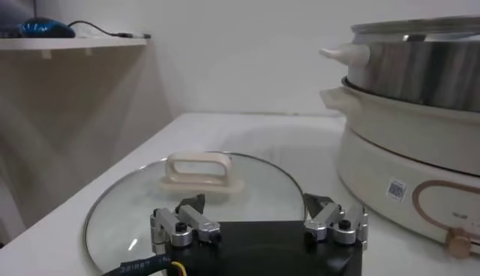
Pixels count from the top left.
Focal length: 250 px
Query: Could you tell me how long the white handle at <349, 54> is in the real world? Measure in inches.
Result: It's about 2.2 inches long.
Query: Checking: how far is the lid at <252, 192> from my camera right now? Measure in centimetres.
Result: That's 35.8 centimetres.
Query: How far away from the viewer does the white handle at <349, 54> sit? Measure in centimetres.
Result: Roughly 28.5 centimetres.
